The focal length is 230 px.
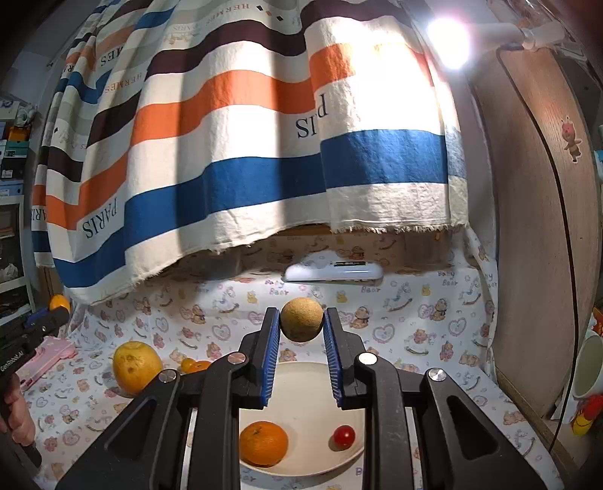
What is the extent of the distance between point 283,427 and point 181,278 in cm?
31.1

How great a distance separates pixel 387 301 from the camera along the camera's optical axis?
316mm

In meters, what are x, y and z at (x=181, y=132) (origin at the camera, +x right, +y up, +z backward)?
(-0.185, 0.187, -0.284)

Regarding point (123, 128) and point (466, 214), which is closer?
point (466, 214)

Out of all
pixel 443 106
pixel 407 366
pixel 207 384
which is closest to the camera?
pixel 207 384

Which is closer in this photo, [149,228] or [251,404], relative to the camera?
[251,404]

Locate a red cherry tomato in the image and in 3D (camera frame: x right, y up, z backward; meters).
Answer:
(344, 437), at (0.043, -0.183, -0.175)

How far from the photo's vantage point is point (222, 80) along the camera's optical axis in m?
0.241

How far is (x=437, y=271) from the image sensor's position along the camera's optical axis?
0.309 meters

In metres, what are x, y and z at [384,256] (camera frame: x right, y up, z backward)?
(0.154, -0.004, -0.408)

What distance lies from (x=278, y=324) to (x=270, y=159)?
0.265 meters

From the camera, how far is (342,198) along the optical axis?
266 mm

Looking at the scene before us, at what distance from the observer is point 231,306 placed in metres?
0.344

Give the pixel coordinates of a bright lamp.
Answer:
(448, 38)

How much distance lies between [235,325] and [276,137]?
0.992ft

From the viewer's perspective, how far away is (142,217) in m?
0.254

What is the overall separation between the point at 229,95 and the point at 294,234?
0.954 feet

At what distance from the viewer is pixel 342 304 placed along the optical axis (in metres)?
0.324

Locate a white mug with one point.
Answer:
(590, 369)

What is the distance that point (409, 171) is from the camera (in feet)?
0.754

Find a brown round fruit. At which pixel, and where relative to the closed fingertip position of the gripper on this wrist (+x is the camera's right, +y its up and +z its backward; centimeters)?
(301, 320), offset (-0.1, 0.4, 1.8)

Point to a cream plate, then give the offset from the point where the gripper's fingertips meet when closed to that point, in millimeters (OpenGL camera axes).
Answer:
(301, 381), offset (-1, -145, -167)

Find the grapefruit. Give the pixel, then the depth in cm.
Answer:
(136, 368), 23.2 cm
